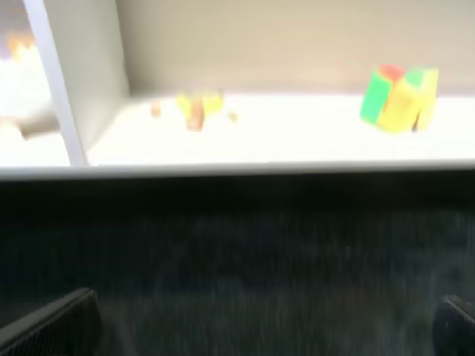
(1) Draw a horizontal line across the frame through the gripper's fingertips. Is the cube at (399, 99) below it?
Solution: No.
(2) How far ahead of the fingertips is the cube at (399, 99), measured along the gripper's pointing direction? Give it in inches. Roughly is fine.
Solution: 11 in.
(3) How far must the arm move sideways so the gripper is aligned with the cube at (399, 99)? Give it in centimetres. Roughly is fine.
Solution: 13 cm right.
